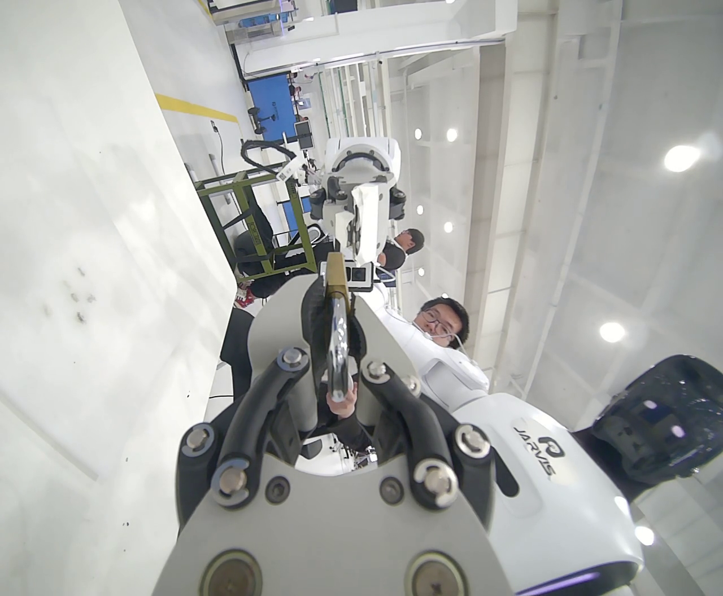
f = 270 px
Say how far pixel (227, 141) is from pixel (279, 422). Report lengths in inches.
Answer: 154.7
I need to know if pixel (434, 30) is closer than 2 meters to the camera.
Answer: No.
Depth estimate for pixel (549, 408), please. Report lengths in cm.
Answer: 389.5
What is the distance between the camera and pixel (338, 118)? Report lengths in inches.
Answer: 218.1
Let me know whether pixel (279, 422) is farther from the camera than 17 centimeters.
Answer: No.
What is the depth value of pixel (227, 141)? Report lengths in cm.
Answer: 319.5
